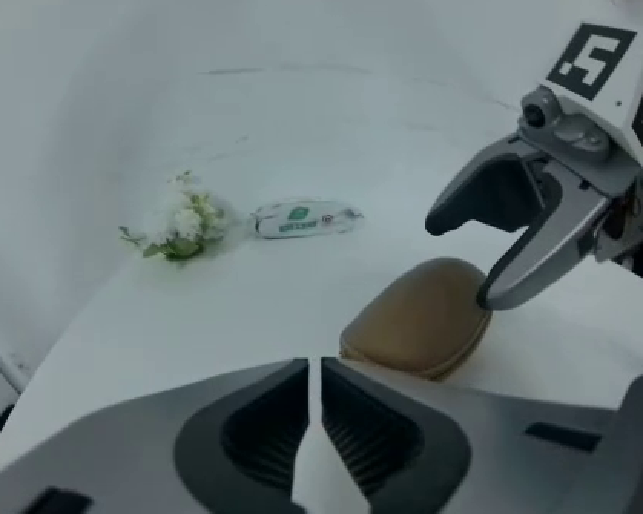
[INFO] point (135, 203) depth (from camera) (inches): 15.3
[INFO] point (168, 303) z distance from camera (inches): 9.1
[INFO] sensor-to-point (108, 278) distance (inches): 10.8
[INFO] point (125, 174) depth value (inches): 14.1
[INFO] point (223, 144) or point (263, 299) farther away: point (223, 144)
